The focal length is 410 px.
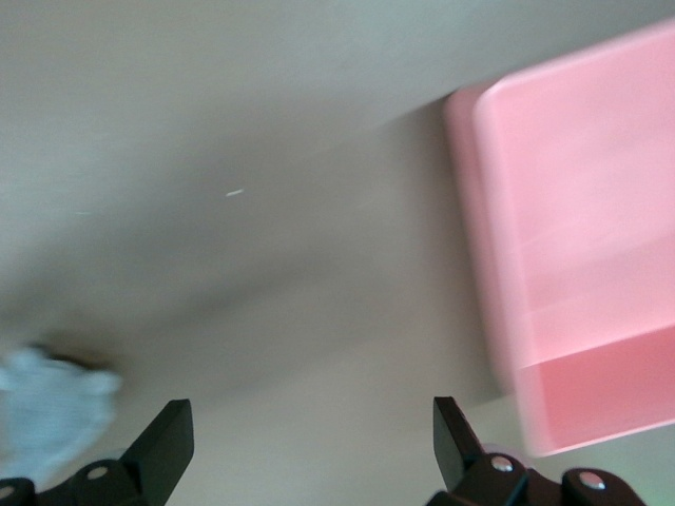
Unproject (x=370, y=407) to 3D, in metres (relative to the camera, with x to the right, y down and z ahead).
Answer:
(0.034, 0.170, 0.452)

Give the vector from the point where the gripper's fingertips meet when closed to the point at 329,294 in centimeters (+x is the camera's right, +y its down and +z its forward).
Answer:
(0.1, -2.2, 22.7)

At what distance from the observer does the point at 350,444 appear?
1.551 feet

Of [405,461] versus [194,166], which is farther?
[405,461]

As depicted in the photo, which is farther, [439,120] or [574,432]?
[574,432]

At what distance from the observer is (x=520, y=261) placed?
0.391 metres

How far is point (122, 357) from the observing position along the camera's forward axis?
0.407 m

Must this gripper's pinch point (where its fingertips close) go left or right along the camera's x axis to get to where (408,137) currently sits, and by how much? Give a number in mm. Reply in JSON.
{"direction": "right", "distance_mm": 67}

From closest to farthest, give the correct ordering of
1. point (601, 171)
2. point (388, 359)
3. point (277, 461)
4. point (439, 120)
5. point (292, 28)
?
point (292, 28) < point (439, 120) < point (601, 171) < point (388, 359) < point (277, 461)

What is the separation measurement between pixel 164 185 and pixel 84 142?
67 mm

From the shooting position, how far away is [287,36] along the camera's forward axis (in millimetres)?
301

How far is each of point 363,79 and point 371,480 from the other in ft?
1.487

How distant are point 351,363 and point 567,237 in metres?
0.245

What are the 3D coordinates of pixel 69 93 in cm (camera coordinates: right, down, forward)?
(-20.6, -12.3, 30.8)

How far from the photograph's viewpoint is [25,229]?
0.349 m

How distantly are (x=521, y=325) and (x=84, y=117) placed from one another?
0.440 m

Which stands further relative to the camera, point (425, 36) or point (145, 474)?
point (425, 36)

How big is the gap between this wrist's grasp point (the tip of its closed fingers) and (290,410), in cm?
30.8

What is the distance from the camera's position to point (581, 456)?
0.504 m

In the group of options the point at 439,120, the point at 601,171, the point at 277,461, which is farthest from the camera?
the point at 277,461

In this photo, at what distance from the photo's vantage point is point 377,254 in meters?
0.377

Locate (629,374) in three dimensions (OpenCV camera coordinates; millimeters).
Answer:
(289, 120, 403)

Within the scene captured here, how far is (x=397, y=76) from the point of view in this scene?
12.44 inches

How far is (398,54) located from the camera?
0.310m

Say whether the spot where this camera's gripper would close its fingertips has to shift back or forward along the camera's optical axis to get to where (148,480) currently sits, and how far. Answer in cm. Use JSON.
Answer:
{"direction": "back", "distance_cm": 4.9}

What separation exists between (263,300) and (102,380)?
0.631ft

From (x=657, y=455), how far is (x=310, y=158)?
57.0cm
